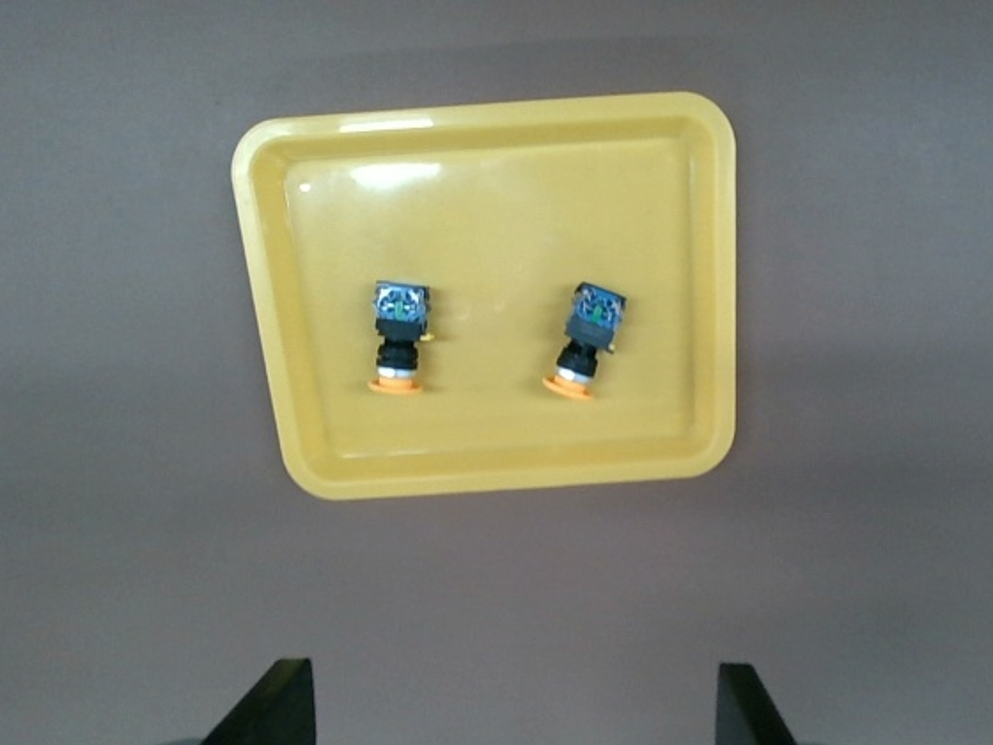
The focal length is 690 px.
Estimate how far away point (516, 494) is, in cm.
54.4
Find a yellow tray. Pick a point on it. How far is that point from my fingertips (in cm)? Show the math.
Where the fingertips would meet: at (523, 678), depth ≈ 16.4 cm
Yellow tray: at (499, 204), depth ≈ 48.7 cm
Ahead = object depth - fingertip depth = 48.7 - 16.4 = 32.3 cm
Right of the fingertips ≈ -3.8 cm
Down from the fingertips ≈ -21.9 cm
Distance = √(ahead² + right² + down²) = √(32.3² + (-3.8)² + (-21.9)²) = 39.2 cm
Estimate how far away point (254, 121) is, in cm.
46.9
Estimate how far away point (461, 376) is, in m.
0.52
